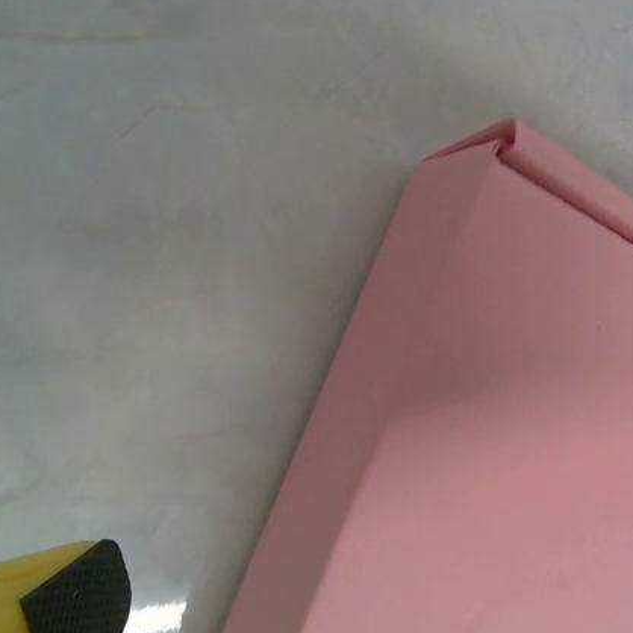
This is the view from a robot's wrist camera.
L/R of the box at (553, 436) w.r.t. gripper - right
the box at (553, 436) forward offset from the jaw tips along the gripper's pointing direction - 3.9 centimetres
